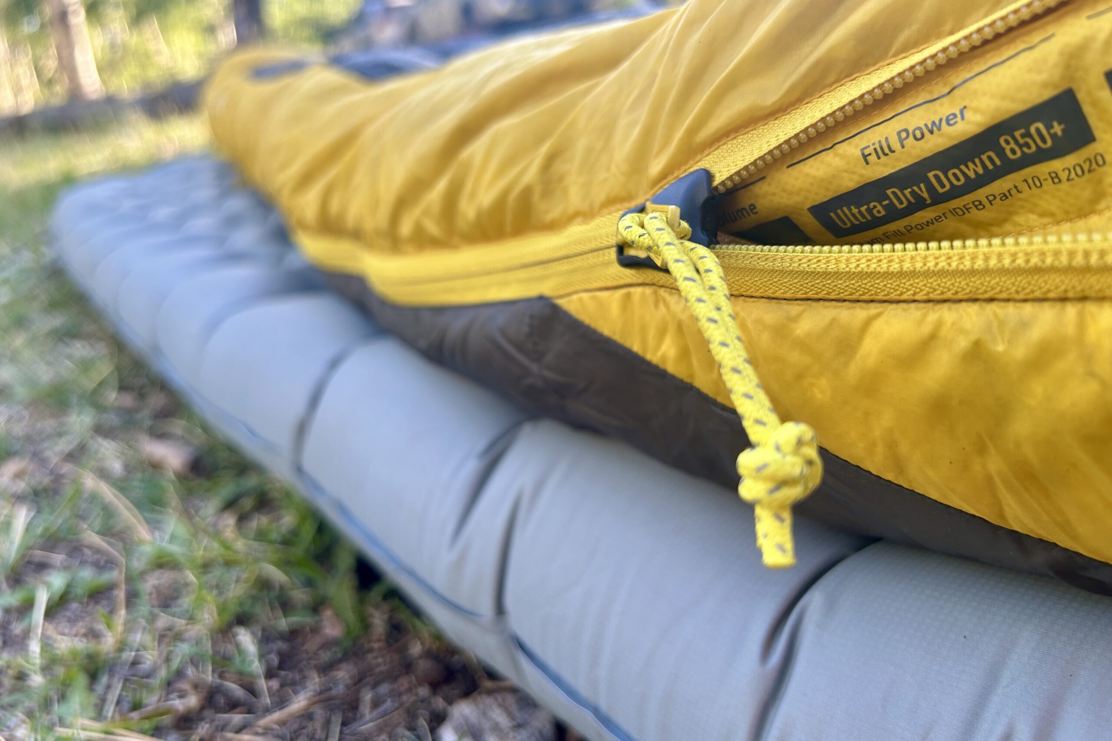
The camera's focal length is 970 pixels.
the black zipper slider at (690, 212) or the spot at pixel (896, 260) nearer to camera the spot at pixel (896, 260)
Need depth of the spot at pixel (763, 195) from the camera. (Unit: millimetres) roughly 161 millimeters
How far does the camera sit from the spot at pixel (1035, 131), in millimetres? roughly 130 millimeters
